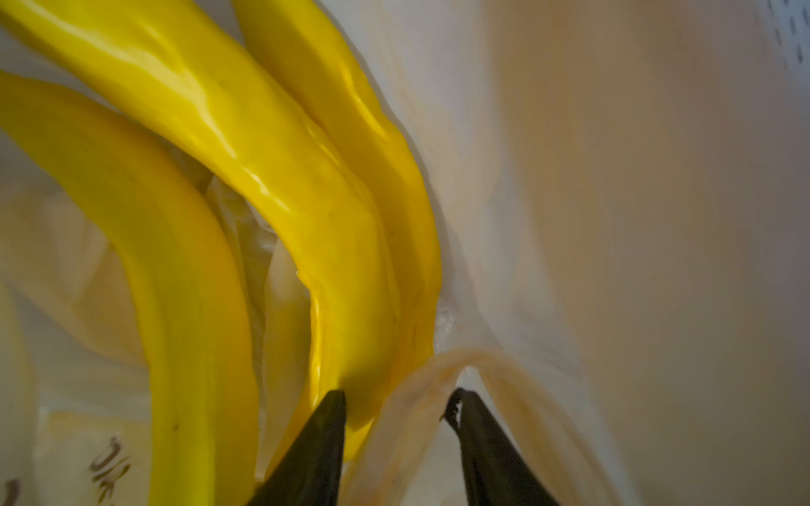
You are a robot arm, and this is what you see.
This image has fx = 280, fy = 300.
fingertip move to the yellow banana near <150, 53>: Left 2.6 in / up 3.8 in / forward 0.9 in.
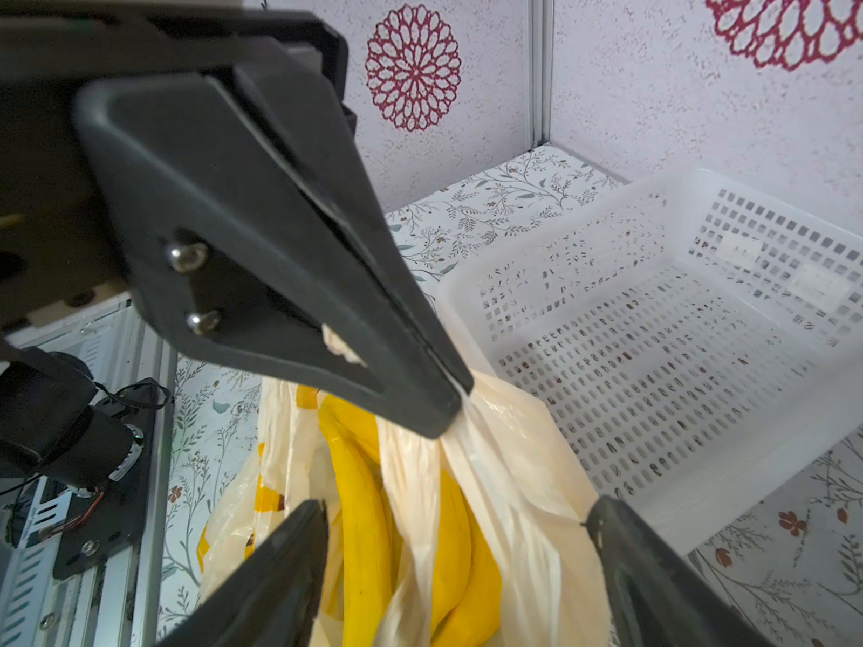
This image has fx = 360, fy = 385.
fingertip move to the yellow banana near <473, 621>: Right 0.2 in / down 7.6 in / forward 2.8 in.
